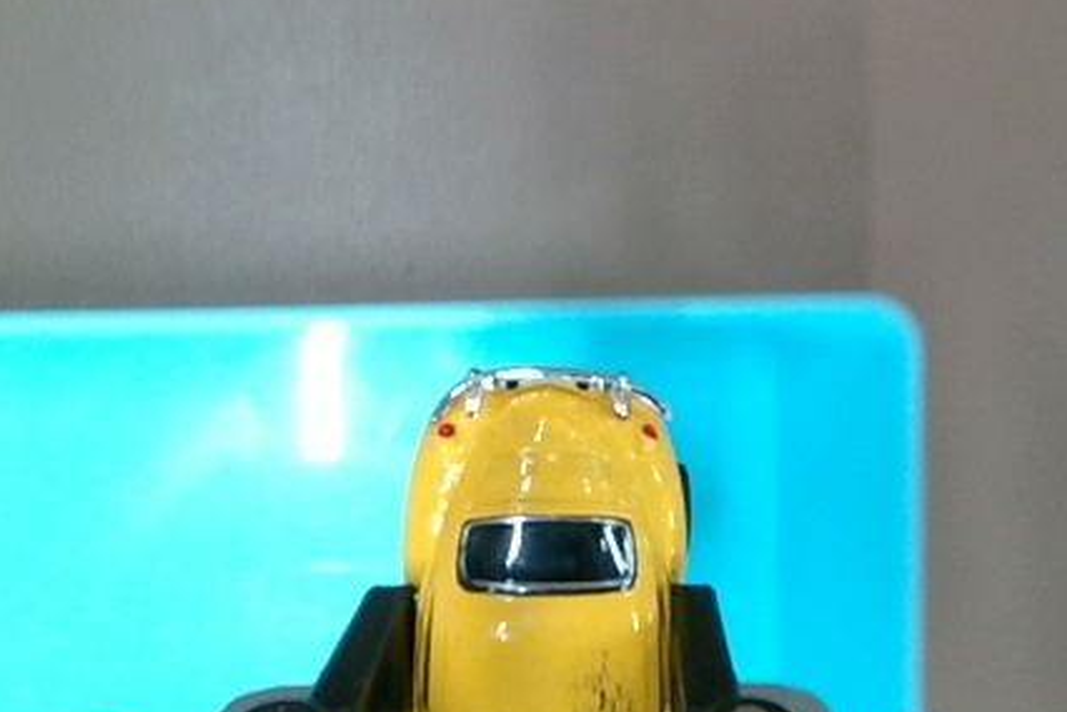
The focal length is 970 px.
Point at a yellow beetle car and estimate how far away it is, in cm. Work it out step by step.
Position in the image: (544, 547)
Endpoints: (417, 615), (667, 615)
Apparent span = 667 - 417 = 250 px
Real span ≈ 3.8 cm
Distance = focal length * real span / apparent span = 970 * 3.8 / 250 = 14.7 cm
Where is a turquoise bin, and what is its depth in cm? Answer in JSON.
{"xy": [93, 517], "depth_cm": 32.1}
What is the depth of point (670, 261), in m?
0.337
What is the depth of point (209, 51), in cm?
32.1
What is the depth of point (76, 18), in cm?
31.7
